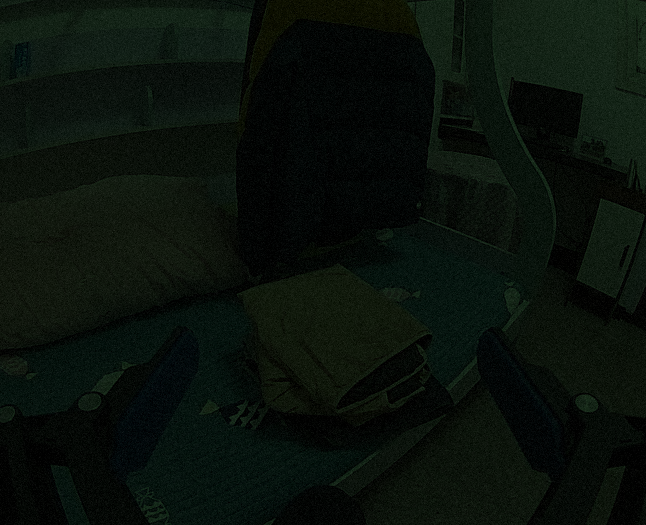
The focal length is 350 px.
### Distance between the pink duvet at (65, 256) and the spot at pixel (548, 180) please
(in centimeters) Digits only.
266.6

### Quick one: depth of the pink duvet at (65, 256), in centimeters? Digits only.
63.9

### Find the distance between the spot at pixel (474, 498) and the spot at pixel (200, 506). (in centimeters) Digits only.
78.1

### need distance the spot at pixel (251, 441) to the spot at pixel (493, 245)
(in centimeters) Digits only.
89.7

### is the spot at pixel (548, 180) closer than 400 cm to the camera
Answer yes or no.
yes

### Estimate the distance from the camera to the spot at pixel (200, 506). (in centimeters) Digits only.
39.0

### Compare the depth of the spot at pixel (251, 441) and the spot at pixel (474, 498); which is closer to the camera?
spot at pixel (251, 441)

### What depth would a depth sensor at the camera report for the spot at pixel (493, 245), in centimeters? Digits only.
101.6

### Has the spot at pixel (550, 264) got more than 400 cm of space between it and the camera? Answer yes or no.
no

